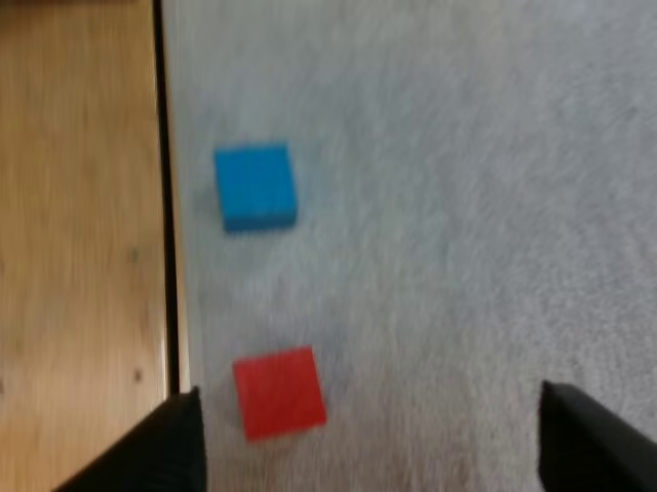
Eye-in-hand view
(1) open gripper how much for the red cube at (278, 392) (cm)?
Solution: Roughly 4.0 centimetres
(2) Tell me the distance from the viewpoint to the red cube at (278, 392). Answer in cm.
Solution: Roughly 30.1 centimetres
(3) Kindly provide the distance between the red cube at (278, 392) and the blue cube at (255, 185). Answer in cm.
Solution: Roughly 10.7 centimetres
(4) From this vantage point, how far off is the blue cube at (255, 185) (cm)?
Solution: Roughly 32.6 centimetres
